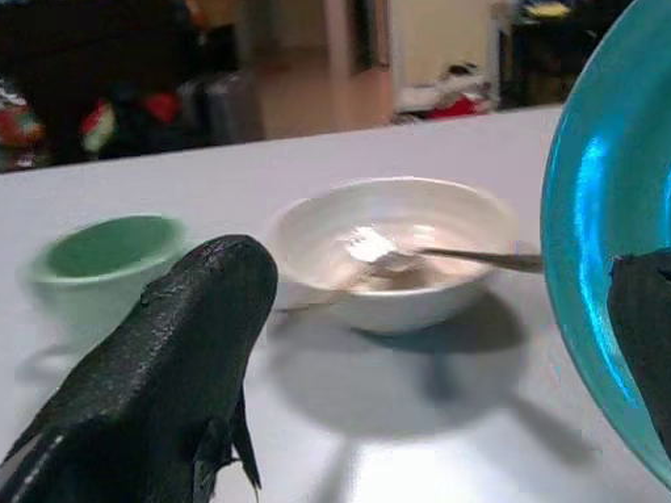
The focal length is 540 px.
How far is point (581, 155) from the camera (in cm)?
18.8
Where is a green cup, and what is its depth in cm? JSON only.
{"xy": [108, 259], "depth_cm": 33.9}
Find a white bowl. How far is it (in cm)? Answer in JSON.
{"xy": [416, 212], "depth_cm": 40.8}
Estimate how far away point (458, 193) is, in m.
0.393
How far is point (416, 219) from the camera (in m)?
0.408
